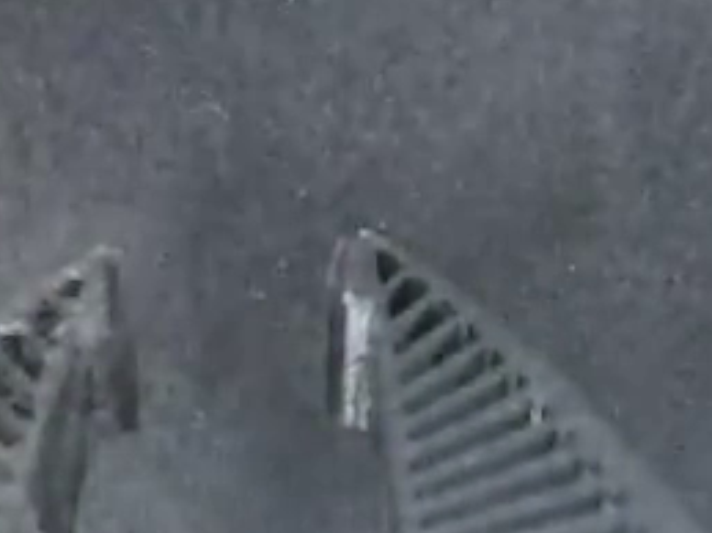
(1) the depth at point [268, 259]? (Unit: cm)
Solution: 15.6
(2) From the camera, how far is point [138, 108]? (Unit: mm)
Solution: 154
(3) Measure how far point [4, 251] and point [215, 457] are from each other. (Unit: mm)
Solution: 36
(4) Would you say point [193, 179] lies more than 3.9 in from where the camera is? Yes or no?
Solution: yes
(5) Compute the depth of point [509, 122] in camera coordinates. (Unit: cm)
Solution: 16.0
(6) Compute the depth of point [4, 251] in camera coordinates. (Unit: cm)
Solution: 15.2
